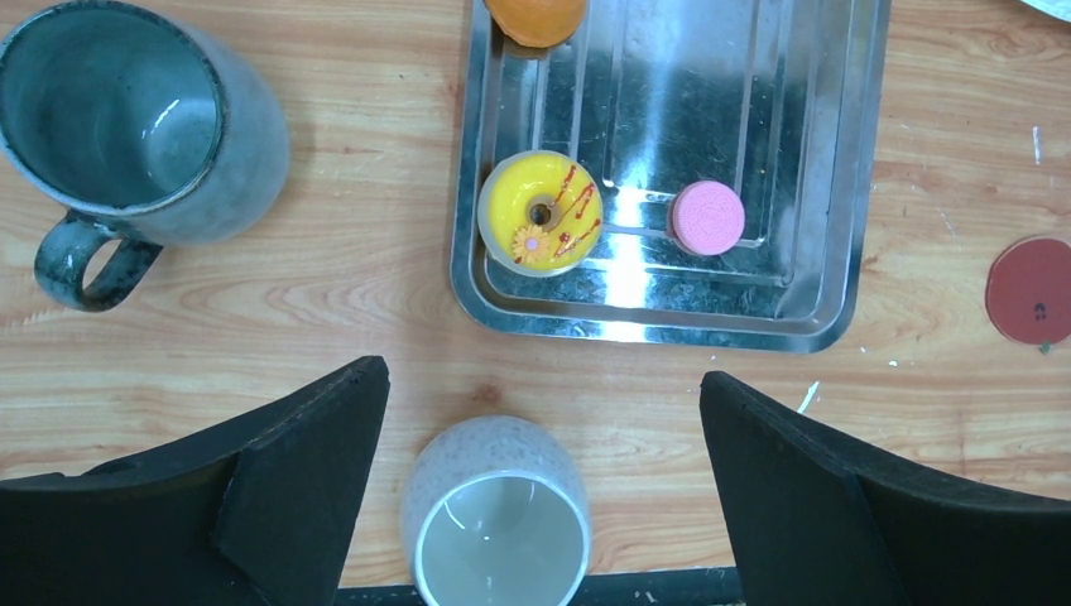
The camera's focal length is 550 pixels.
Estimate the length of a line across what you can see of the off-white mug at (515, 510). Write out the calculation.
Real size ≈ 8.5 cm
Endpoints: (402, 510), (587, 510)
Size in pixels = 587 - 402 = 185 px
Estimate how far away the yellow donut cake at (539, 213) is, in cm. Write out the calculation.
Real size ≈ 6.6 cm
Endpoints: (539, 150), (539, 275)
Size in pixels = 275 - 150 = 125 px
Distance = focal length * real size / size in pixels = 550 * 6.6 / 125 = 29.0 cm
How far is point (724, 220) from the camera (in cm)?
33.2
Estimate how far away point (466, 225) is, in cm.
30.5
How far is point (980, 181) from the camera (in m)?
0.37
